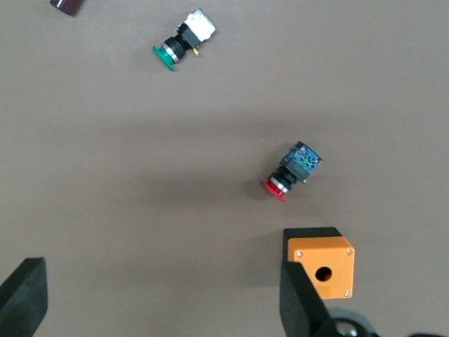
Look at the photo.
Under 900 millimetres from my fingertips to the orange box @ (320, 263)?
yes
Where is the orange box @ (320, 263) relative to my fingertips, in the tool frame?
right: 177 millimetres / down: 157 millimetres / forward: 325 millimetres
